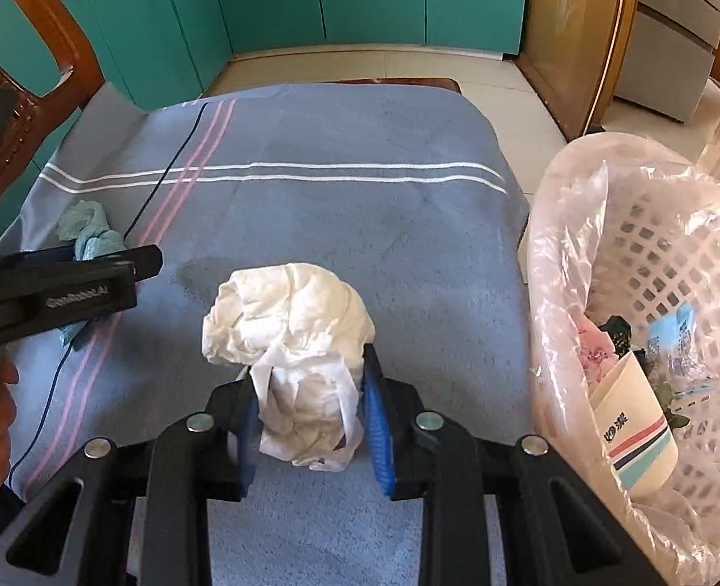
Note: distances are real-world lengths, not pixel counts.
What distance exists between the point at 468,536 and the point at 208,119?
339 mm

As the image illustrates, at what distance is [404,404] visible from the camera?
91 millimetres

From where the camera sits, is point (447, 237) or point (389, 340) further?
point (447, 237)

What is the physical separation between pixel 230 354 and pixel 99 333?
0.128 meters

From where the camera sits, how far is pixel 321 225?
20.4 centimetres

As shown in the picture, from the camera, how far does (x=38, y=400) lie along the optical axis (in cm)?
14.7

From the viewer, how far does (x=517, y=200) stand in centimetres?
21.6

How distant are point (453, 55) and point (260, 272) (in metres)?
1.533

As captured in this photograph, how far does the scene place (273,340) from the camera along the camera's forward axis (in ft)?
0.363

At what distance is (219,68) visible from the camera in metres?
1.131

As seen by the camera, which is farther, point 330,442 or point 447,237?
point 447,237

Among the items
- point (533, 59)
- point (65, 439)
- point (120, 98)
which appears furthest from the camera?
point (533, 59)

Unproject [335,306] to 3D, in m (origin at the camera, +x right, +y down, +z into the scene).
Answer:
(-0.008, 0.004, 0.116)

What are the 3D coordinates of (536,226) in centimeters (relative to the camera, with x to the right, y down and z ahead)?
(7.8, -2.7, 14.0)

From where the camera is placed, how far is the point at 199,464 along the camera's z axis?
64 millimetres

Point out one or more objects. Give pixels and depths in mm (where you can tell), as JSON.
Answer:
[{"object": "cloth", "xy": [322, 216], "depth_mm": 207}, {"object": "crumpled tissue wad", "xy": [290, 319], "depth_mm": 112}, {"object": "bag-lined white plastic basket", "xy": [666, 262]}, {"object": "paper cup", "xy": [632, 434]}]

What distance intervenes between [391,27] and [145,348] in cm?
148.4

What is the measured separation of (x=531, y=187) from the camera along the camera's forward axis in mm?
829
